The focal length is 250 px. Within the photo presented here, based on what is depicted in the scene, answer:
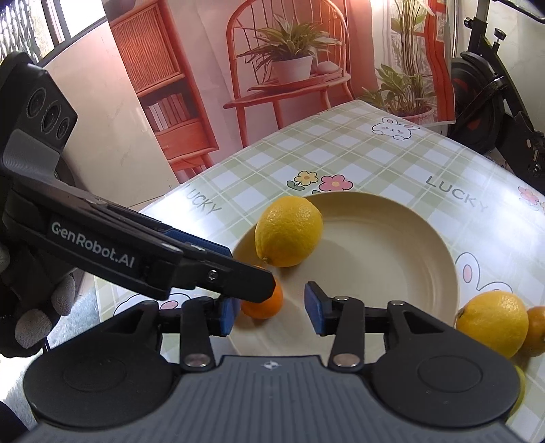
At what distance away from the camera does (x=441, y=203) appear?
24.3cm

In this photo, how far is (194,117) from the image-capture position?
750 millimetres

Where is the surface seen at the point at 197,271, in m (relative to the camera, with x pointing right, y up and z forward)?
(-0.030, -0.019, 0.100)

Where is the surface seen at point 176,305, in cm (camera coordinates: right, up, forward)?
(-9.1, -7.8, 22.8)

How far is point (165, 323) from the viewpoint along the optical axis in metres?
0.082

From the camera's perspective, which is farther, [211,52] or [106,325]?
[211,52]

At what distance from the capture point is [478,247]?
194 mm

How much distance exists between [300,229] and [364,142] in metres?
0.239

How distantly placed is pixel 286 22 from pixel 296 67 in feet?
0.528

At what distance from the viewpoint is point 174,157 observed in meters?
0.850

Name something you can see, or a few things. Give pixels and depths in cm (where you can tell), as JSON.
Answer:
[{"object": "large lemon", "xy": [290, 230], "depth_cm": 19.7}, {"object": "beige plate", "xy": [391, 252], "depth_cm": 21.1}, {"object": "small brownish-orange fruit", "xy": [536, 327]}, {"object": "small orange", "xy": [264, 303]}]

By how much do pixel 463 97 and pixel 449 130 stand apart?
194mm

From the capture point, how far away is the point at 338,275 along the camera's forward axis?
0.695 feet

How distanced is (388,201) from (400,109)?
838 millimetres

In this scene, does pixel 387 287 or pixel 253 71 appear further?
pixel 253 71

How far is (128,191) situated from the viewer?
1.241m

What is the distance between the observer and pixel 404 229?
0.211 meters
